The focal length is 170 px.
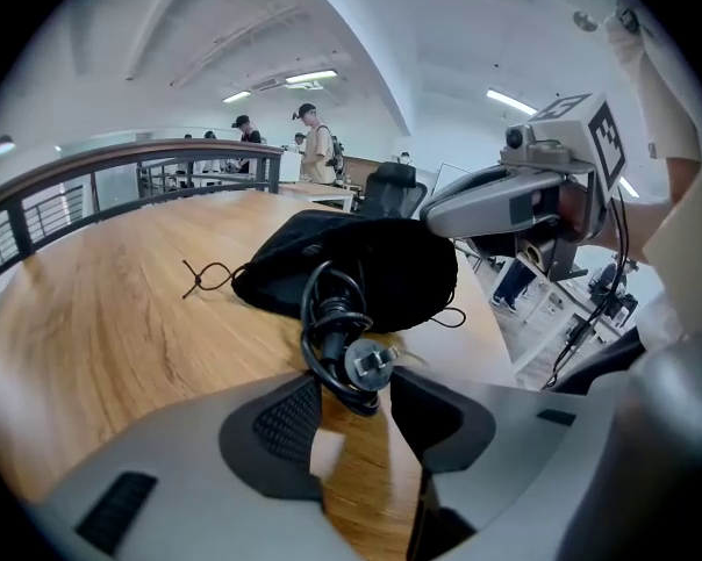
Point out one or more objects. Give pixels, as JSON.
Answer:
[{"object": "railing", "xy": [97, 174]}, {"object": "coiled black power cord", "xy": [330, 325]}]

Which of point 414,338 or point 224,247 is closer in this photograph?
point 414,338

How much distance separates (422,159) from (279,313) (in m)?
4.414

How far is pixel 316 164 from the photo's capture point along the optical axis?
1842mm

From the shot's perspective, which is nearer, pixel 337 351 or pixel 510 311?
pixel 337 351

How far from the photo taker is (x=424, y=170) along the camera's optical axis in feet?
10.922

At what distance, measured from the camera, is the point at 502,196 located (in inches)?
2.91

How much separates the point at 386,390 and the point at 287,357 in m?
0.079

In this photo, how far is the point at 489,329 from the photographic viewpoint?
20.4 centimetres

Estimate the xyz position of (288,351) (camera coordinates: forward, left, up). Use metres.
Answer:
(0.129, 0.049, -0.056)

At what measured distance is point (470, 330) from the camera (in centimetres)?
19.5

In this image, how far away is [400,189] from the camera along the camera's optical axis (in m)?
1.311

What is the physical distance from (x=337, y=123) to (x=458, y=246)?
4.203 m

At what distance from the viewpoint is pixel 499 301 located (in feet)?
6.069

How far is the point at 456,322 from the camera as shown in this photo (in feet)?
0.672

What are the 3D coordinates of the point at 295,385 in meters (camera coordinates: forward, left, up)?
(0.070, 0.025, -0.047)

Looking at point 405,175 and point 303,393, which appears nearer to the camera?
point 303,393

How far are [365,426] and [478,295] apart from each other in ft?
0.996
